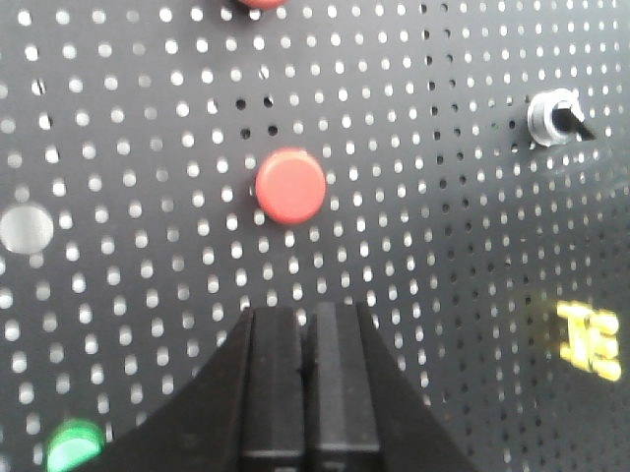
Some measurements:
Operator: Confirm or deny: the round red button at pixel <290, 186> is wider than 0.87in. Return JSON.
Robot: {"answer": true}
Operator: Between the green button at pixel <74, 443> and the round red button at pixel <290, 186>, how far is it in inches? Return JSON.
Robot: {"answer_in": 6.4}
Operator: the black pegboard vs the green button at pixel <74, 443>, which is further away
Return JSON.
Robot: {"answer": "black pegboard"}
